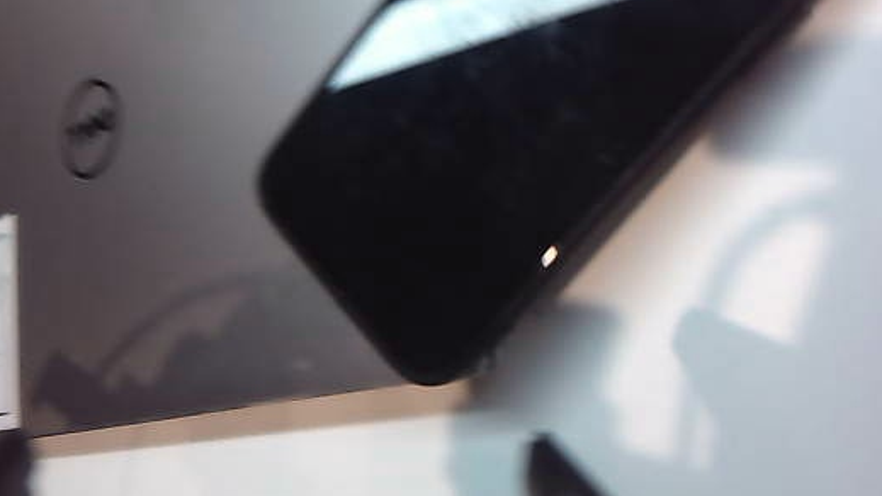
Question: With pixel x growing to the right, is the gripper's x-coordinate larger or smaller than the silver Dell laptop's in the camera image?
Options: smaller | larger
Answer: larger

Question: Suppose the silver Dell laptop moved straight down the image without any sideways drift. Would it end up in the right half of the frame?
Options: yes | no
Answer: no

